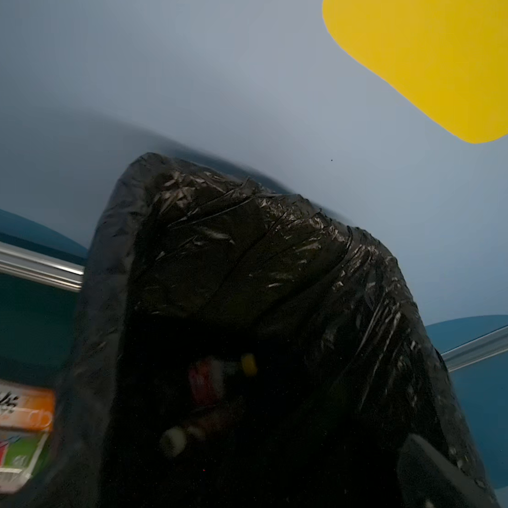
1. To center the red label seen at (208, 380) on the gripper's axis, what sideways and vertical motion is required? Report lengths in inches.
To center the red label seen at (208, 380) on the tool axis, the gripper moves 1.9 inches left and 9.8 inches down.
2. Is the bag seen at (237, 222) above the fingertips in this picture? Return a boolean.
True.
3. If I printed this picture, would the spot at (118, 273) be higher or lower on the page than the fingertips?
The spot at (118, 273) is higher in the picture.
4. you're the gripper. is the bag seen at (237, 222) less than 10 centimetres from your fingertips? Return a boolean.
false
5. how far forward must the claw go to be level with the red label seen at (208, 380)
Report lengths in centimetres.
Approximately 27.9 centimetres.
